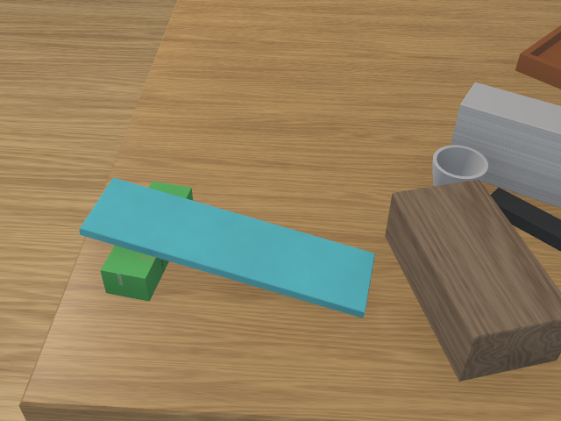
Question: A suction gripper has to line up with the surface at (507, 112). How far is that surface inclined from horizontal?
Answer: 1 deg.

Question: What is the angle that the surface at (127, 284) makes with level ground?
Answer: 90 deg.

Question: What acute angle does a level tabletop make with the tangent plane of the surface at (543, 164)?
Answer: 90 deg.

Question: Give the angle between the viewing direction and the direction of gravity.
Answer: 47 deg.

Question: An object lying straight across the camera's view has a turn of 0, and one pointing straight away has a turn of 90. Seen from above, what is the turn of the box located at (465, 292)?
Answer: 76 deg.

